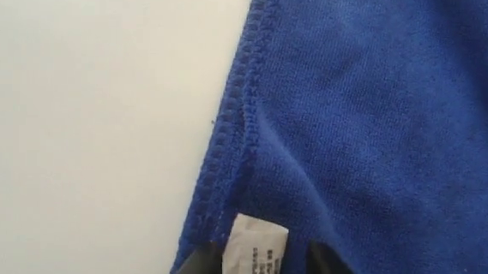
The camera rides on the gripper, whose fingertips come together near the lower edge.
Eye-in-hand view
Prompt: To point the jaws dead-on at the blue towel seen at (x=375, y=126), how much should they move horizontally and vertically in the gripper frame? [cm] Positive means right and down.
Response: 4, -3

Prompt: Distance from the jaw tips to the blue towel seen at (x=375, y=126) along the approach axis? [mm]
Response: 45

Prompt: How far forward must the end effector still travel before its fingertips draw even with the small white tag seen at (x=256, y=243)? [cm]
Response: 1

